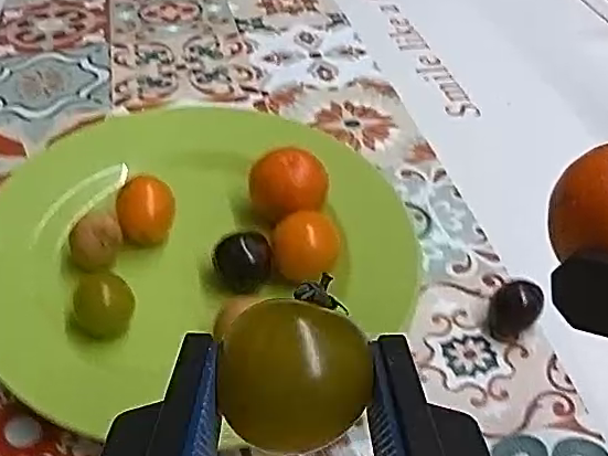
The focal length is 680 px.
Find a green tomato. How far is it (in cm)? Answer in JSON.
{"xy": [291, 370], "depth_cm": 10.4}
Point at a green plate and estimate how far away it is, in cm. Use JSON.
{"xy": [16, 286], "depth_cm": 29.2}
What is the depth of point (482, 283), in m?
0.328
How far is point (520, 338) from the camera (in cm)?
30.1
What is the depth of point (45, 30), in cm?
51.2
